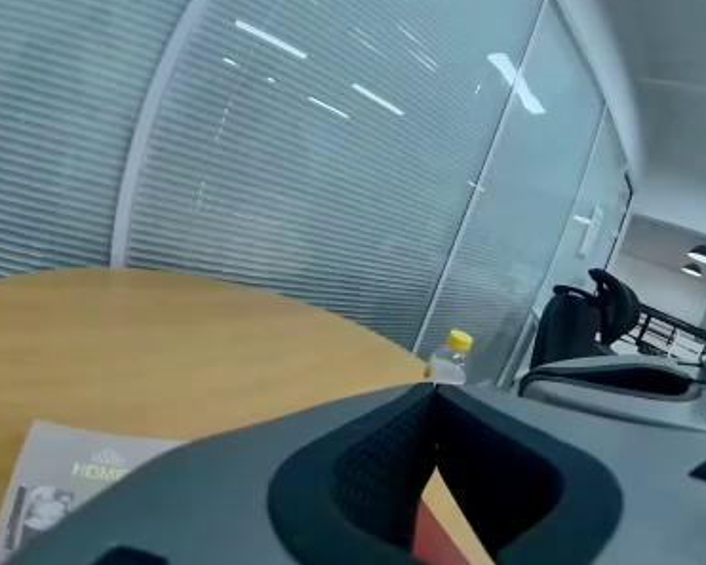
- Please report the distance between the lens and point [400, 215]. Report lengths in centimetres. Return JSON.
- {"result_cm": 97.5}
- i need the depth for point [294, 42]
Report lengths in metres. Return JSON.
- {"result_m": 0.600}
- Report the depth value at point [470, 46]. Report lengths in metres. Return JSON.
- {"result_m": 0.772}
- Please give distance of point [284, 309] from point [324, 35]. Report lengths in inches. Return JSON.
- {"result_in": 28.3}
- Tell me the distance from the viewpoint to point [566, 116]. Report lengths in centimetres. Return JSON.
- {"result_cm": 115.5}
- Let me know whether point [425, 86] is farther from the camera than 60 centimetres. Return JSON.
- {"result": true}
